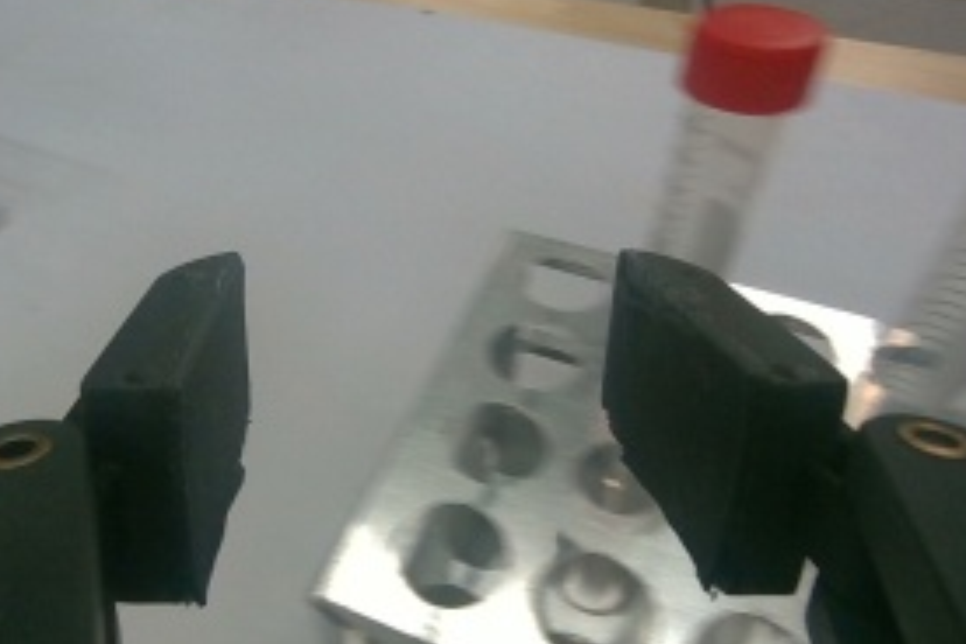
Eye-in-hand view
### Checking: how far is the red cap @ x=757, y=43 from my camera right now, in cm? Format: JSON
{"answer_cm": 11.6}

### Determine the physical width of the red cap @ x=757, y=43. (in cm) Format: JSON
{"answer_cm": 1.8}

